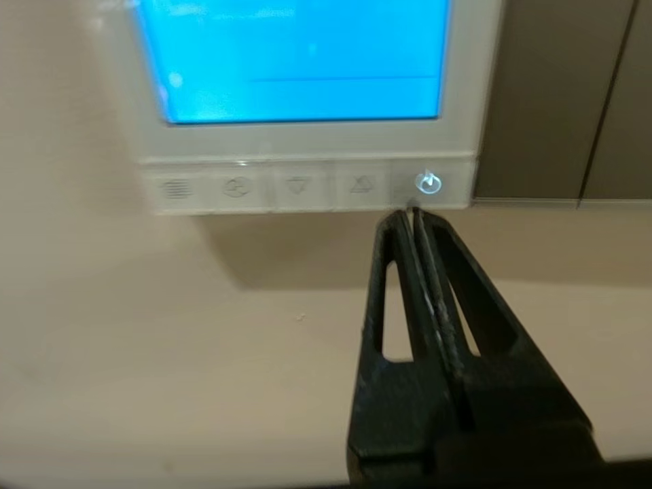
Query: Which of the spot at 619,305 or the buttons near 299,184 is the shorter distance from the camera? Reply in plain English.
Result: the buttons near 299,184
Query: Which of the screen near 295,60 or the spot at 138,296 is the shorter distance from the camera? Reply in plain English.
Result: the screen near 295,60
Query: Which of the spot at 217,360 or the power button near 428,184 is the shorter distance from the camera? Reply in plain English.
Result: the power button near 428,184
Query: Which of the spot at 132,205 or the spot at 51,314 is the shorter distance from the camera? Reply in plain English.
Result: the spot at 132,205
